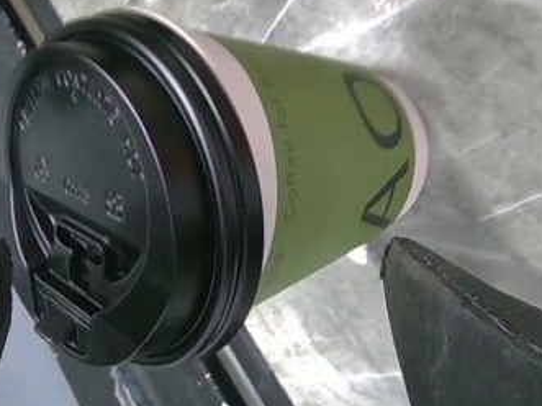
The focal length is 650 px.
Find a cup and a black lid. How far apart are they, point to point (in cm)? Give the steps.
Cup: pixel (185, 171), depth ~ 13.1 cm
Black lid: pixel (131, 192), depth ~ 13.8 cm
Difference in the image plane ~ 1.3 cm
Depth difference = 13.8 - 13.1 = 0.7 cm
Distance = sqrt(difference in the image plane**2 + depth difference**2) = sqrt(1.3**2 + 0.7**2) = 1.5 cm
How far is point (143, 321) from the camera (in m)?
0.14
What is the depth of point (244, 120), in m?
0.14
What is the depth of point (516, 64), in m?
0.20
